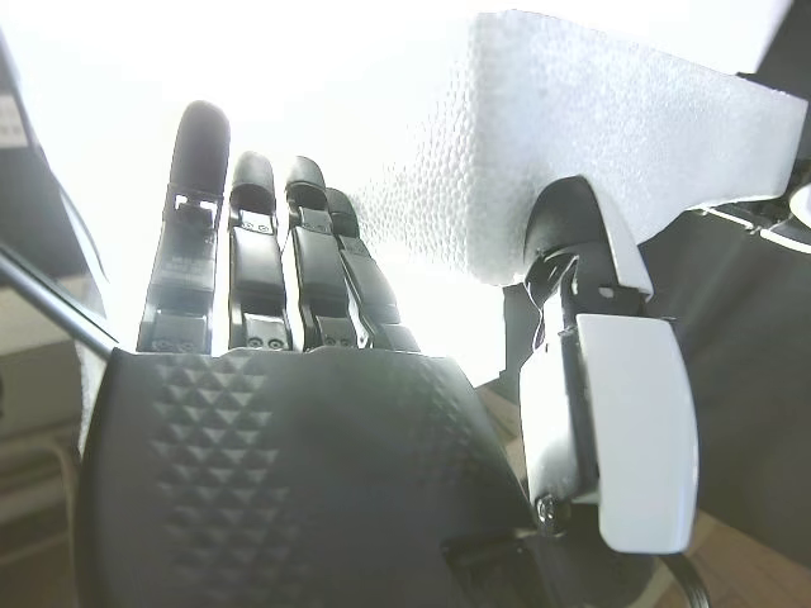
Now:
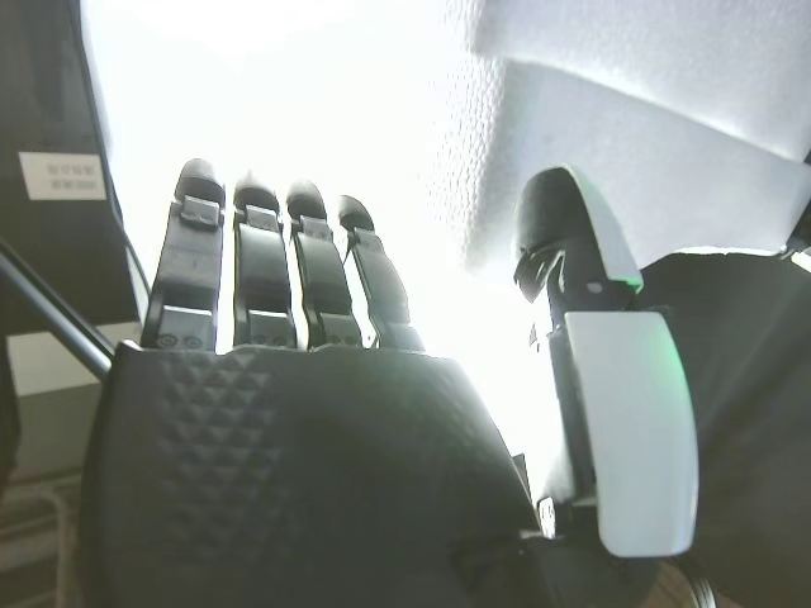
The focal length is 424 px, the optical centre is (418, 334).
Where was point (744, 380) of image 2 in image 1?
[707, 294]
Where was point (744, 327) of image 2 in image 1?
[708, 241]
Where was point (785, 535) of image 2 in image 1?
[739, 437]
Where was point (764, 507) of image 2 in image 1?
[722, 413]
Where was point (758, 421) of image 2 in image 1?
[719, 333]
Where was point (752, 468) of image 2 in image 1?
[711, 378]
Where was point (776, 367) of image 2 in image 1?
[737, 280]
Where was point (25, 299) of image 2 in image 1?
out of view
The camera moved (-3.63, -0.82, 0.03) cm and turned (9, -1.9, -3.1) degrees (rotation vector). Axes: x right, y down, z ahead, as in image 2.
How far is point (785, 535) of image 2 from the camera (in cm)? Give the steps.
In image 1: (739, 437)
Lens distortion: too large to triangulate
Estimated depth ~ 85.2 cm
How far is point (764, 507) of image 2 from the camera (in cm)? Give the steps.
In image 1: (722, 413)
Lens distortion: too large to triangulate
Estimated depth ~ 86.6 cm
